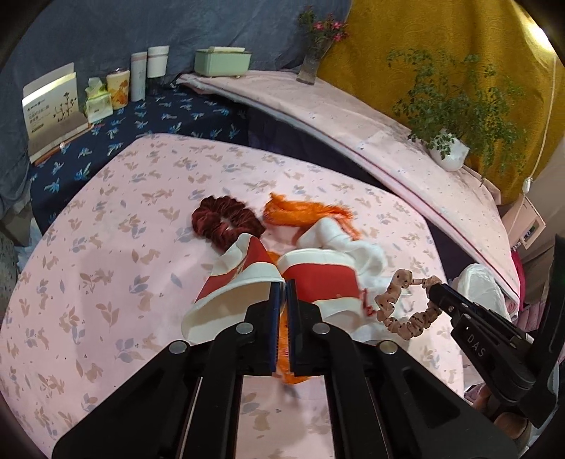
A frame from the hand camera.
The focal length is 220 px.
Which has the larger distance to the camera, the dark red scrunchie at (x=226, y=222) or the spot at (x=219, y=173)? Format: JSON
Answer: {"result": "spot at (x=219, y=173)"}
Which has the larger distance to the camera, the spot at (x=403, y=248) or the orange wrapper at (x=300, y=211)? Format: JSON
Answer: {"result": "spot at (x=403, y=248)"}
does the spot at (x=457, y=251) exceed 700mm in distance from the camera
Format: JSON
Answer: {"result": false}
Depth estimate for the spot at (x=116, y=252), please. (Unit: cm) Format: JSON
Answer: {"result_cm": 20.8}
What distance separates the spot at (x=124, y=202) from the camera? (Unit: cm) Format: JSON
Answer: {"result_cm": 26.2}
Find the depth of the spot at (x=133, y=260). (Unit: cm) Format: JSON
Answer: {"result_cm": 21.1}
